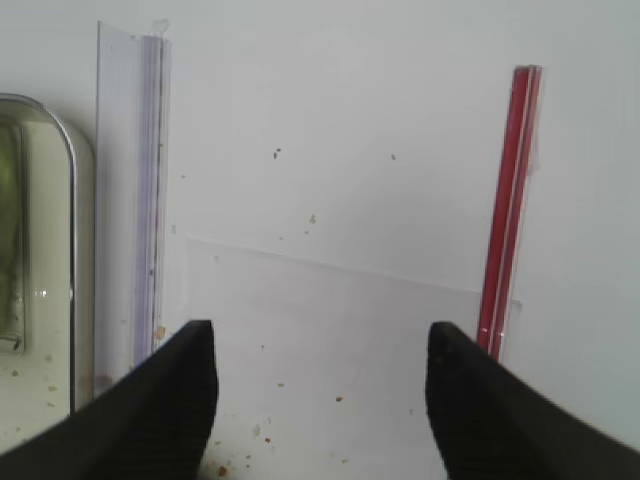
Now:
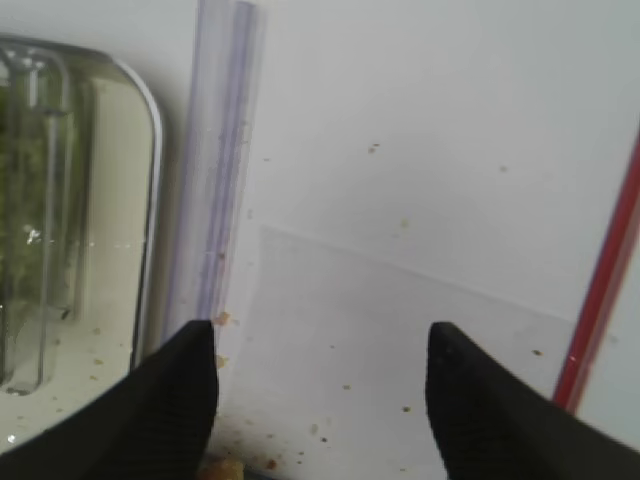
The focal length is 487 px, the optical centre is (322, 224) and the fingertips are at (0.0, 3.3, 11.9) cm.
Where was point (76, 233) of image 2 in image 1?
[19, 267]
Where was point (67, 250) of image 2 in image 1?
[11, 284]
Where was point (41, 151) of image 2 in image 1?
out of view
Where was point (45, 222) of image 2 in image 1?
out of view
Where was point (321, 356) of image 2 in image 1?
[256, 357]
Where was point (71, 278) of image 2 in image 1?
[19, 310]
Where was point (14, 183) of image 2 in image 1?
out of view
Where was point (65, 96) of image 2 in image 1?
out of view
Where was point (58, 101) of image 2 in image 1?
out of view
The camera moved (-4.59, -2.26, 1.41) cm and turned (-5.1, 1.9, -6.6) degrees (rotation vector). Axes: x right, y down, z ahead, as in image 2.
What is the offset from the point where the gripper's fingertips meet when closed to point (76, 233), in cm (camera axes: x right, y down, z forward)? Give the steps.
Match in image 1: (19, 267)
Lens distortion: small
Corrected for the turn = (19, 267) rotated by (5.1, -1.9, 6.6) degrees = (-4, 187)
Shift in x = -4 - 76 = -80 px
Pixels from centre = -4 - 322 = -326 px
Depth = (focal length * move right - pixels from centre * move ahead) / shift = (487 * (-4.59) - (-326) * 1.41) / (-80) = (-2235.33 - (-459.66)) / (-80) = -1775.67 / (-80) = 22.2 cm
Right of the camera = (x - centre x) * depth / focal length = (76 - 322) * 22.2 / 487 = -11.2 cm
Down from the camera = (y - centre y) * depth / focal length = (233 - 224) * 22.2 / 487 = 0.4 cm
From the fingertips = (right, down, depth) - fingertips = (-11.2, 0.4, 22.2) - (0.0, 3.3, 11.9) = (-11.2, -2.9, 10.3) cm
Between the fingers? no
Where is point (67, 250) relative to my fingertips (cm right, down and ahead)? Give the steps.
Match in image 1: (11, 284)
Lens distortion: small
Corrected for the turn = (11, 284) rotated by (5.1, -1.9, 6.6) degrees = (-13, 204)
Shift in x = -13 - 67 = -80 px
Pixels from centre = -13 - 322 = -335 px
Depth = (focal length * move right - pixels from centre * move ahead) / shift = (487 * (-4.59) - (-335) * 1.41) / (-80) = (-2235.33 - (-472.35)) / (-80) = -1762.98 / (-80) = 22.0 cm
Right of the camera = (x - centre x) * depth / focal length = (67 - 322) * 22.0 / 487 = -11.5 cm
Down from the camera = (y - centre y) * depth / focal length = (250 - 224) * 22.0 / 487 = 1.2 cm
From the fingertips = (right, down, depth) - fingertips = (-11.5, 1.2, 22.0) - (0.0, 3.3, 11.9) = (-11.5, -2.1, 10.1) cm
Between the fingers? no
